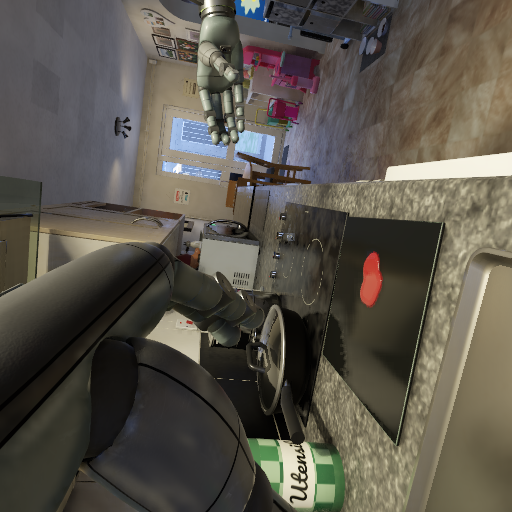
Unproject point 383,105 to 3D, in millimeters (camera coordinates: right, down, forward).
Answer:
(947, -1118, 2659)

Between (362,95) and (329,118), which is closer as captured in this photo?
(362,95)

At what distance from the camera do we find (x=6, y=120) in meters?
2.092

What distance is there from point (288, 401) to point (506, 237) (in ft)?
1.593

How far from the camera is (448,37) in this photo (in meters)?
1.985

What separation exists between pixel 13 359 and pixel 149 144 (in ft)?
20.823

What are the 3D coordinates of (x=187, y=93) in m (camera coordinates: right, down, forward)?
(-1.112, -2.639, 5.812)

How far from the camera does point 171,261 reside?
0.148 metres

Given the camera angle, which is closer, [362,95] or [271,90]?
[362,95]

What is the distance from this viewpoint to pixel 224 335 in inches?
9.14

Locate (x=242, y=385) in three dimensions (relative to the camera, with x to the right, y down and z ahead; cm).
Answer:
(-4.0, 38.2, 105.5)

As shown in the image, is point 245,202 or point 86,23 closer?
point 245,202

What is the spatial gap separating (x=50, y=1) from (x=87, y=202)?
1349 millimetres

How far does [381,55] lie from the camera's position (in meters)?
2.802

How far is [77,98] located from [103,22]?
3.238ft

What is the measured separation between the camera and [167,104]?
582.2cm

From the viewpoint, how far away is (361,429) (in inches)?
22.91

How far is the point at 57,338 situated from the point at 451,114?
2.222m

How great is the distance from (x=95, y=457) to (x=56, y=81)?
3245 mm

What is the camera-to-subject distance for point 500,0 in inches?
64.42

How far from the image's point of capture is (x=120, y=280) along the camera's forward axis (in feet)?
0.337

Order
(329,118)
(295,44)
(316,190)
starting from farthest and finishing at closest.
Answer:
(295,44) > (329,118) > (316,190)

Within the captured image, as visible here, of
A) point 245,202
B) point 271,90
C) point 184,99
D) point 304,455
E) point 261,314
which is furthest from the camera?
point 184,99
